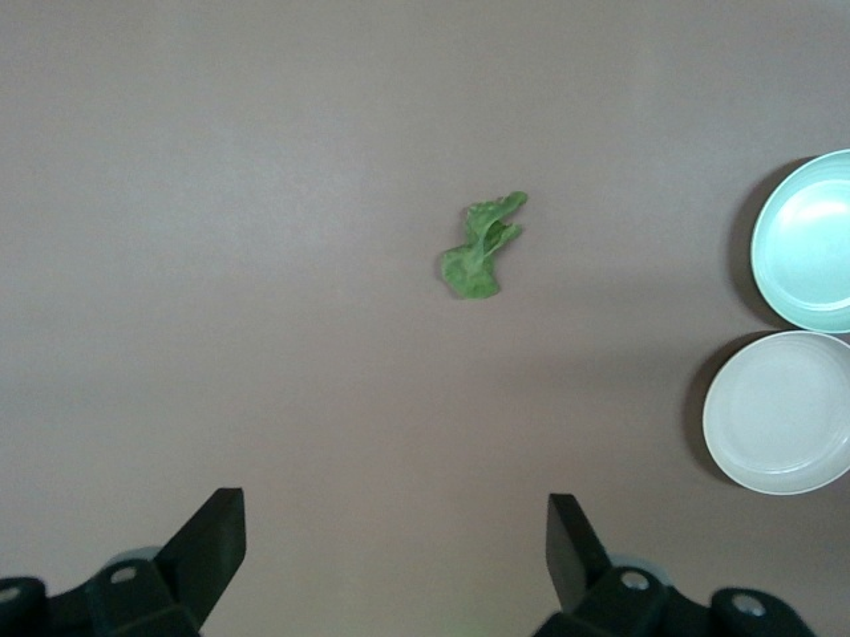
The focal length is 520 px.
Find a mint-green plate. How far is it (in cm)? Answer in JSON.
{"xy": [801, 238], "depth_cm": 57.0}
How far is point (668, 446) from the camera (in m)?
0.62
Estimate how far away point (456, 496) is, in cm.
64.1
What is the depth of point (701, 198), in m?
0.57
